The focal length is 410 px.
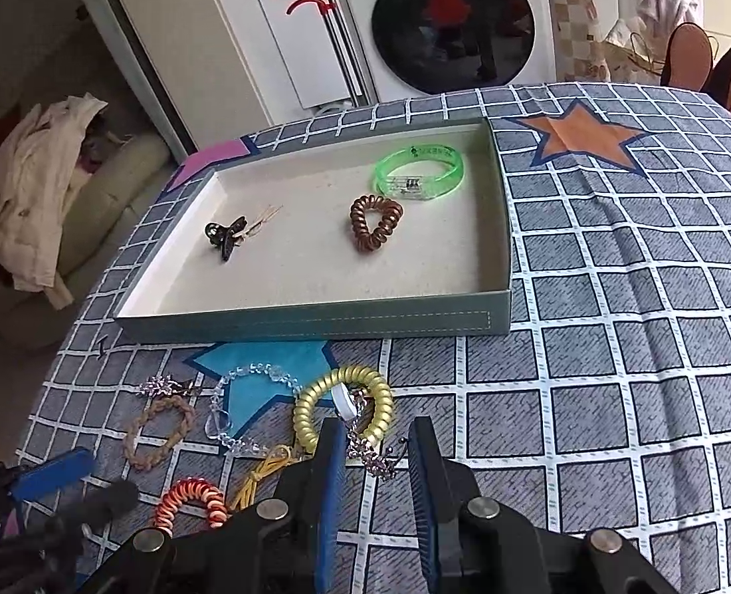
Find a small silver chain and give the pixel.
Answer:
(375, 457)

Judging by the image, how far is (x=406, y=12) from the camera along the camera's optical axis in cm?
101.0

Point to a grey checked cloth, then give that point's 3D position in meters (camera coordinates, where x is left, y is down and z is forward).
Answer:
(684, 374), at (-0.169, 0.037, 0.165)

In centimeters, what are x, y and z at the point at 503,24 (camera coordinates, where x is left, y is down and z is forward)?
(-40.7, -83.6, 98.9)

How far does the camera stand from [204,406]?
24.5 cm

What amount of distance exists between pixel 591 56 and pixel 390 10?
673 mm

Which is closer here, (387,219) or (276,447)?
(276,447)

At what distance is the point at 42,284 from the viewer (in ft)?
2.932

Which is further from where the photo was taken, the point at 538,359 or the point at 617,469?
the point at 538,359

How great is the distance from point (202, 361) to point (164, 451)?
7.1 centimetres

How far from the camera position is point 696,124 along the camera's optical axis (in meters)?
0.313

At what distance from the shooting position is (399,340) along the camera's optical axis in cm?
23.7

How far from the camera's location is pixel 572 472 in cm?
15.7

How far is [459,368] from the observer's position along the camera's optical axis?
8.31 inches

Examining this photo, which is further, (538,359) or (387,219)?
(387,219)

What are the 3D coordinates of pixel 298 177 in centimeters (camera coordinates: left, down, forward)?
(6.7, -12.1, 39.9)

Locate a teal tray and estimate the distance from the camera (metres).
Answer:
[319,322], 0.235 metres

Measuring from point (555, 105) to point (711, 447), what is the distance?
0.384 metres

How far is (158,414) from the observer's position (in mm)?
250

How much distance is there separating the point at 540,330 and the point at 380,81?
1.232 m
